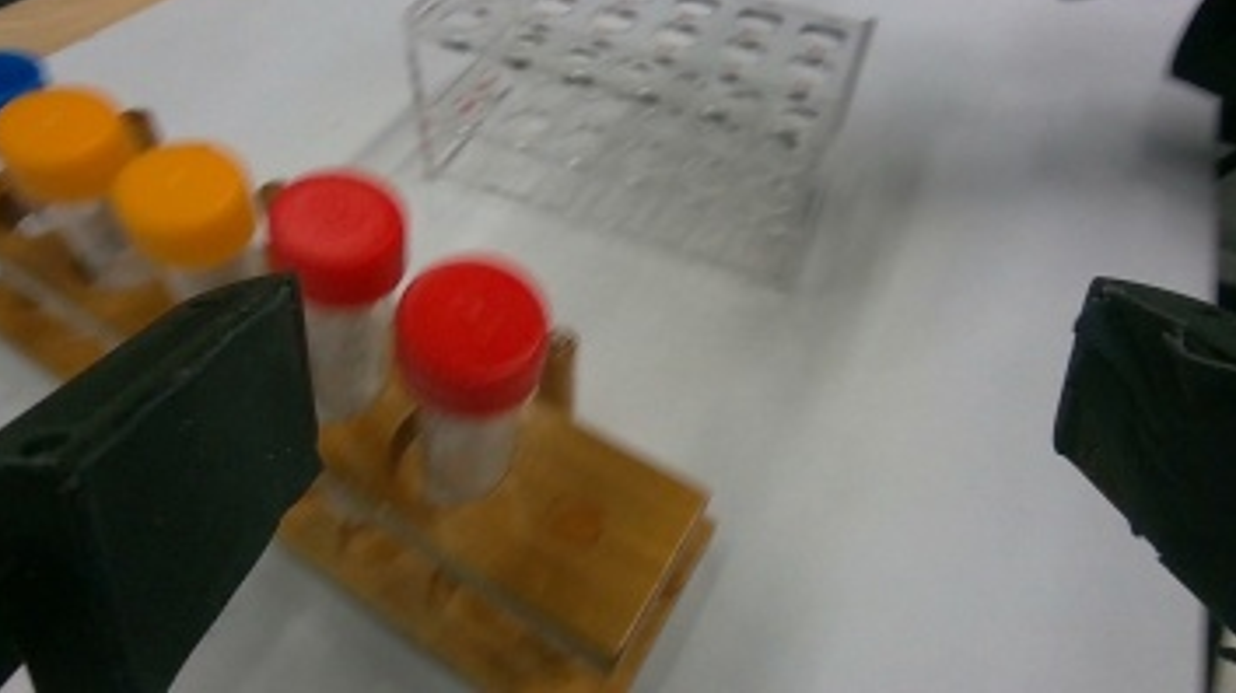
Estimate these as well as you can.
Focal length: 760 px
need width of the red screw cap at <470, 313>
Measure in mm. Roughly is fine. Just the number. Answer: 20
